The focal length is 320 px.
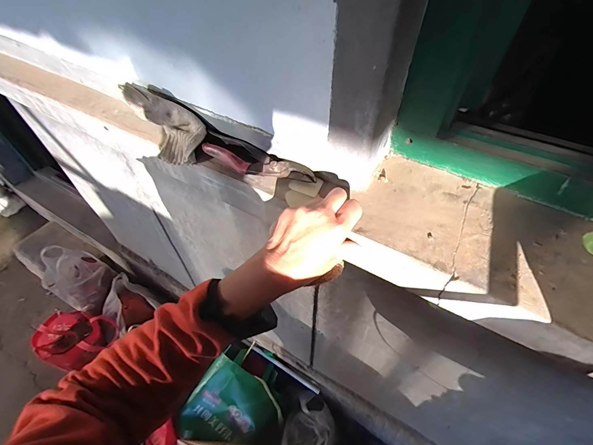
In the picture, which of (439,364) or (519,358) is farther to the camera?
(439,364)

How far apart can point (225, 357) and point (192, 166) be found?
3.071ft

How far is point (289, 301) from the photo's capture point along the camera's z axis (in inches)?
31.72

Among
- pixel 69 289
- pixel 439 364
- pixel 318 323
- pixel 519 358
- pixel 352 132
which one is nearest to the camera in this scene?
pixel 352 132

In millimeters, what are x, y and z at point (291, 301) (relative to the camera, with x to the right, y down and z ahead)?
(-12, 200, 798)

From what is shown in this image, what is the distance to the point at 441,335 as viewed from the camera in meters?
0.528

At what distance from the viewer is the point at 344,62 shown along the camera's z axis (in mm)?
302

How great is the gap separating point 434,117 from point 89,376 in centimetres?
47.7

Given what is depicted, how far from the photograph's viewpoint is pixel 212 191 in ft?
1.658

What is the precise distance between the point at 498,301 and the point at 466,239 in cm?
7.4

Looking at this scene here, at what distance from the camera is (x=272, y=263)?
0.328 metres

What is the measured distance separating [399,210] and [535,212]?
6.34 inches

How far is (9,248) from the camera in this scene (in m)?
2.003

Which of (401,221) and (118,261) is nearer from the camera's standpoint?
(401,221)

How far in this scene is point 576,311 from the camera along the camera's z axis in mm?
313

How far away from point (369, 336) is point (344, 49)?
571 millimetres

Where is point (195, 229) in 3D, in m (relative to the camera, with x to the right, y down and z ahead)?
(-0.256, 0.019, 0.806)

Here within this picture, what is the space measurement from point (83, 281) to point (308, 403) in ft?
3.571

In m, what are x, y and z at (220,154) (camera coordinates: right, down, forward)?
(-0.105, -0.095, 0.440)

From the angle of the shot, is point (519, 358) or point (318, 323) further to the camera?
point (318, 323)

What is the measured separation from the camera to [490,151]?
382 mm

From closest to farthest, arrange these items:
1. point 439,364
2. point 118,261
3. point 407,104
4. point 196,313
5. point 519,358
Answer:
point 196,313 → point 407,104 → point 519,358 → point 439,364 → point 118,261

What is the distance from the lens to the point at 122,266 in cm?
167.0
